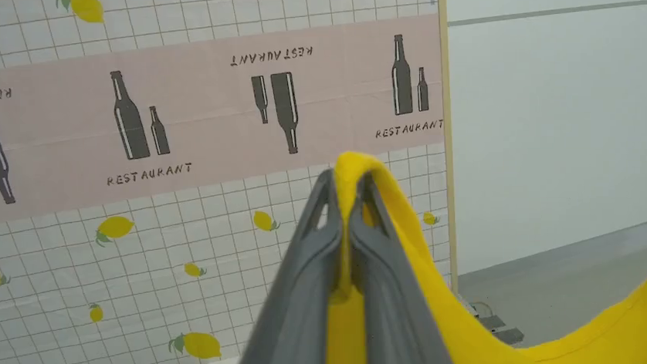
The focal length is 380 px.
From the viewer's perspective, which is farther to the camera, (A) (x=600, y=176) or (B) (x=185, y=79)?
(A) (x=600, y=176)

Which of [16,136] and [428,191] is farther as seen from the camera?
[428,191]

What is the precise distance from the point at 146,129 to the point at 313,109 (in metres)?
0.341

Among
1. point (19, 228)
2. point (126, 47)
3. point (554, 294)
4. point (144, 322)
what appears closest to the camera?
point (126, 47)

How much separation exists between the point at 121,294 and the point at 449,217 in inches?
31.42

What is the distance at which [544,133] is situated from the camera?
3.778ft

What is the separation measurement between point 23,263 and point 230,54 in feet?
2.022

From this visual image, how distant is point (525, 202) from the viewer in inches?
48.13

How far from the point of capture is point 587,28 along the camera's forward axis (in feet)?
3.493

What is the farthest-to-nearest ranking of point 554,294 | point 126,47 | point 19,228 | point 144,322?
point 554,294
point 144,322
point 19,228
point 126,47

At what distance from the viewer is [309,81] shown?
0.789 metres

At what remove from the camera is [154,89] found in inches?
28.75

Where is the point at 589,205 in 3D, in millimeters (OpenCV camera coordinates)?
(929, 82, 1291)

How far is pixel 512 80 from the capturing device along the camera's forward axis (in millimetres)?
1069

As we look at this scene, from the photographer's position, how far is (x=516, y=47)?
1.037 meters

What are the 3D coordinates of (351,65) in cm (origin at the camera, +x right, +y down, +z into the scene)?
(6.1, -25.3, 79.8)

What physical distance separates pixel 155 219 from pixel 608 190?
4.709ft

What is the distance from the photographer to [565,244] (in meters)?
1.326

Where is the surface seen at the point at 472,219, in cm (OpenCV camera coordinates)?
(47.3, 11.7, 119.9)

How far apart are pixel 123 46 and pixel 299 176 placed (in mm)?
436

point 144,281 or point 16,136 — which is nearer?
point 16,136

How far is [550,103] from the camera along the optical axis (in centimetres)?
112.1

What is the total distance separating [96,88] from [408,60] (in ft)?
2.100
